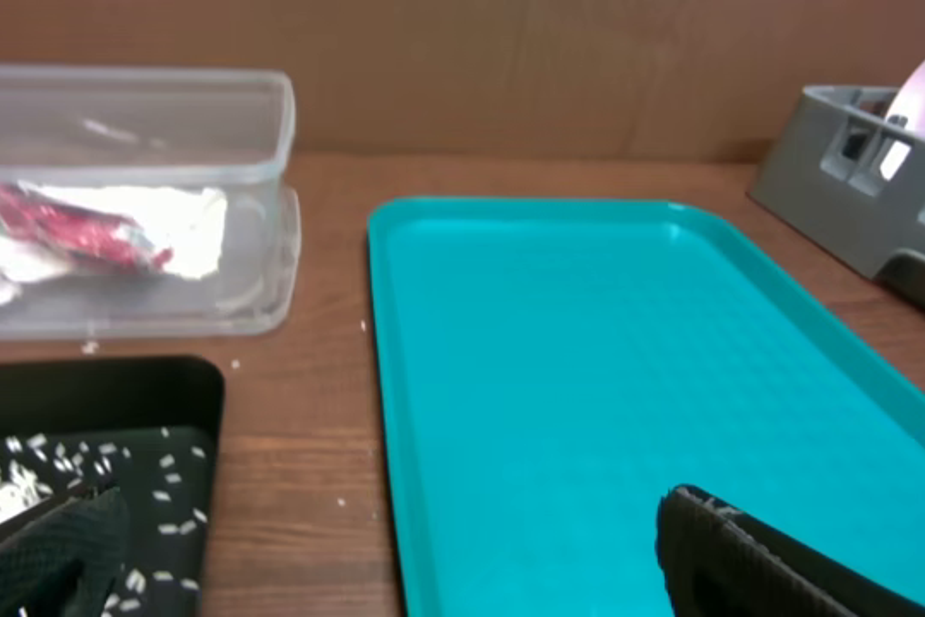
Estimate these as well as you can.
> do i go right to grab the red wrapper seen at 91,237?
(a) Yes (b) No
b
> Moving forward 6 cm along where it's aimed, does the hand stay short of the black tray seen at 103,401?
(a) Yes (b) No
a
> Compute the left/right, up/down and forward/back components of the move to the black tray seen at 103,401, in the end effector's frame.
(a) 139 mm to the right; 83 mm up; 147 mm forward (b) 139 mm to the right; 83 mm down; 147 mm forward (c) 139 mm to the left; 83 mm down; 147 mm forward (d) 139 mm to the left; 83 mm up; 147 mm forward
c
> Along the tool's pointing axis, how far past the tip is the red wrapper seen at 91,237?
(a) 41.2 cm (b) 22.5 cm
b
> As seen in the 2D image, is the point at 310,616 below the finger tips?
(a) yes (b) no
a
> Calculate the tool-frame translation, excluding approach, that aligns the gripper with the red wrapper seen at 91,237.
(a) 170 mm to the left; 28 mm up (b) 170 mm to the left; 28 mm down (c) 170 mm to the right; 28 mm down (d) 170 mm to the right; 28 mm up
b
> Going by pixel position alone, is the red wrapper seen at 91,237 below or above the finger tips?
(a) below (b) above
b
